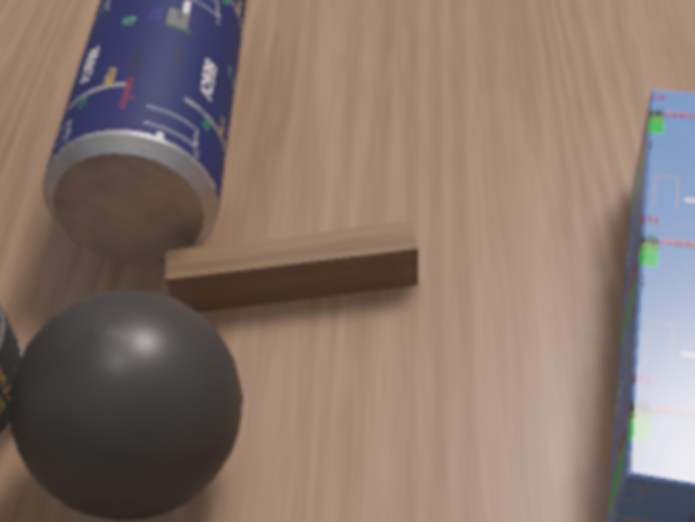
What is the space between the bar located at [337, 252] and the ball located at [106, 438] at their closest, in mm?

approx. 27 millimetres

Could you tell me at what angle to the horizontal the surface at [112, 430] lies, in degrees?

approx. 50°

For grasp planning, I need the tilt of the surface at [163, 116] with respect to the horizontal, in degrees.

approx. 30°

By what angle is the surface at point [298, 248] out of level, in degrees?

approx. 0°

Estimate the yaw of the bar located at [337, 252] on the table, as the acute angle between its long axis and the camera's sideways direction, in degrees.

approx. 6°

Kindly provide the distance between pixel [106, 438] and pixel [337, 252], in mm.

approx. 101 millimetres

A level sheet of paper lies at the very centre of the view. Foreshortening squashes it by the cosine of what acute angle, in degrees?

approx. 45°

